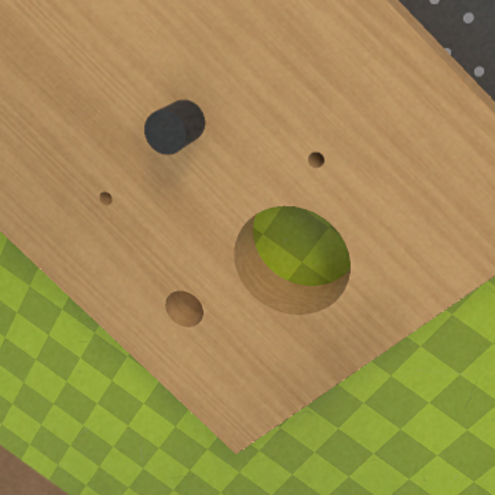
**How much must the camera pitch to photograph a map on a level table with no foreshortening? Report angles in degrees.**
about 30 deg

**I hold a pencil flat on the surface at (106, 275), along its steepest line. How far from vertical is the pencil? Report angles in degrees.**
about 90 deg

